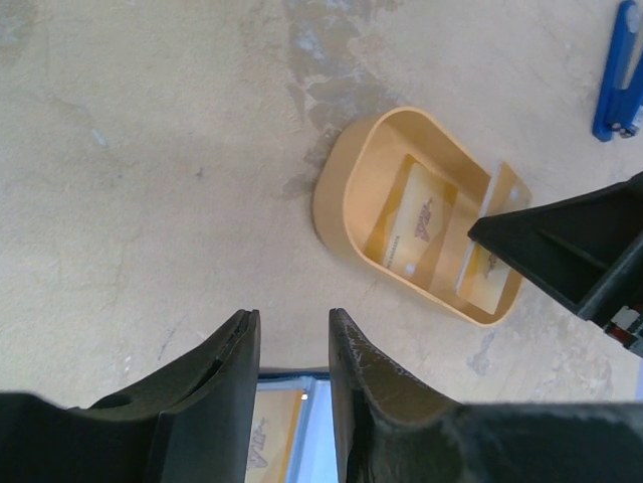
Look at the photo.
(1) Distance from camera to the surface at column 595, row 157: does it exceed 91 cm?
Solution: no
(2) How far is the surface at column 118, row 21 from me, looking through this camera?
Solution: 21.1 cm
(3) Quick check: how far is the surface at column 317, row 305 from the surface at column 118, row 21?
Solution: 19.8 cm
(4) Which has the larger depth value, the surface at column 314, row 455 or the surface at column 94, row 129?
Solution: the surface at column 314, row 455
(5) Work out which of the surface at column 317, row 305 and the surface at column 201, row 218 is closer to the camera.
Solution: the surface at column 201, row 218
